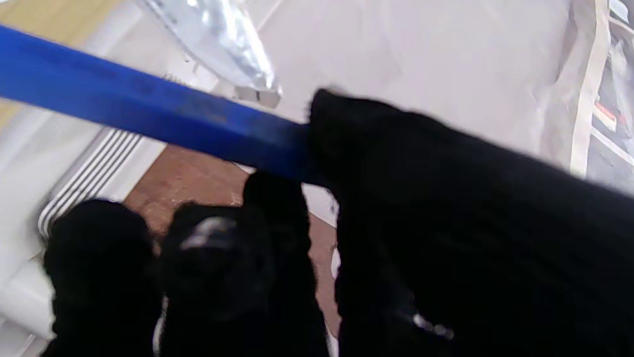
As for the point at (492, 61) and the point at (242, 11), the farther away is the point at (492, 61).
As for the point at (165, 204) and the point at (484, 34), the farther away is the point at (484, 34).
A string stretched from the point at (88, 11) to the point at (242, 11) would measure 26 centimeters.
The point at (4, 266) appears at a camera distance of 34 centimeters.
